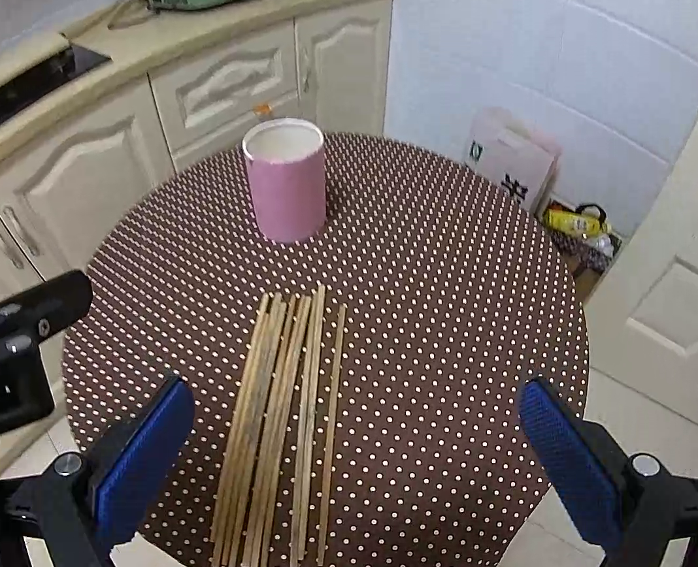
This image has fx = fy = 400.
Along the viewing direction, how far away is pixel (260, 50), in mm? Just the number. 818
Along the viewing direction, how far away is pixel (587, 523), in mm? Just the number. 64
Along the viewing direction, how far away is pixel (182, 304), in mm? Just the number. 385
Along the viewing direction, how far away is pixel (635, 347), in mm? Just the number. 939
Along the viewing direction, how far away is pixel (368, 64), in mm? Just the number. 1142
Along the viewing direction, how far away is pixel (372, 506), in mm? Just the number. 276
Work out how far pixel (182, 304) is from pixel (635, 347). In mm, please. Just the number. 1150
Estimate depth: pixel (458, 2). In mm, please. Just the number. 899
